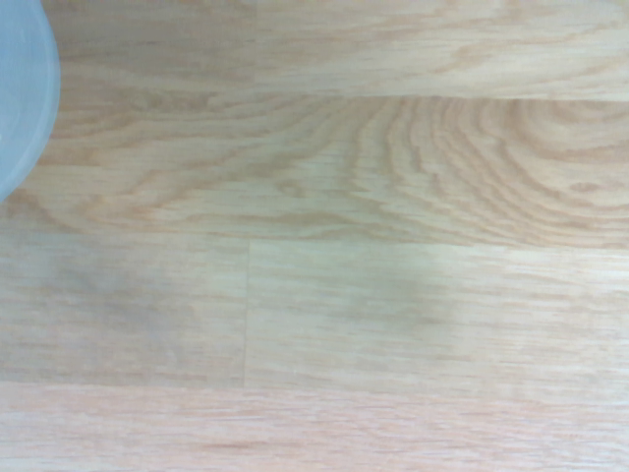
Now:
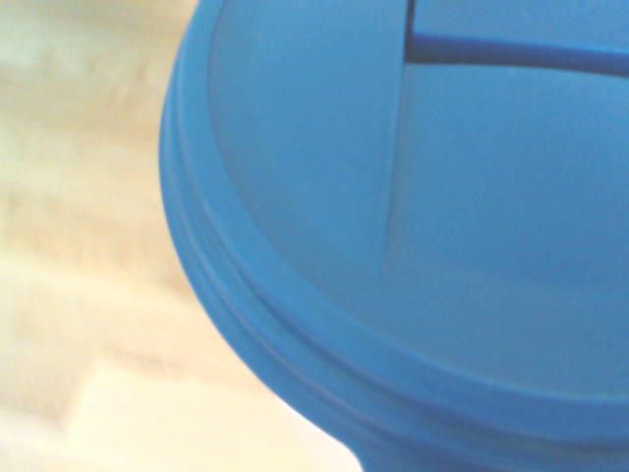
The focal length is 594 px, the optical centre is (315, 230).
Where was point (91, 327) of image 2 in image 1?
out of view
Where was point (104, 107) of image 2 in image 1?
out of view
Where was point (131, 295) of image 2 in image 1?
out of view
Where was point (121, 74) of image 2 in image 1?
out of view
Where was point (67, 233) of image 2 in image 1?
out of view
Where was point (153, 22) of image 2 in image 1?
out of view
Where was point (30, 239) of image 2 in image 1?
out of view
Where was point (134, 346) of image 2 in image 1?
out of view
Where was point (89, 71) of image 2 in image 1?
out of view
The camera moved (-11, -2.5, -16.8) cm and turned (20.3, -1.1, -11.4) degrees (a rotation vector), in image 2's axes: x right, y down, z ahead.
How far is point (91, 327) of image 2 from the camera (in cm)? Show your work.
In image 1: out of view, so can't triangulate
Depth by eye ≈ 37.7 cm
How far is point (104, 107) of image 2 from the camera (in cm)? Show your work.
In image 1: out of view, so can't triangulate
Depth by eye ≈ 44.1 cm
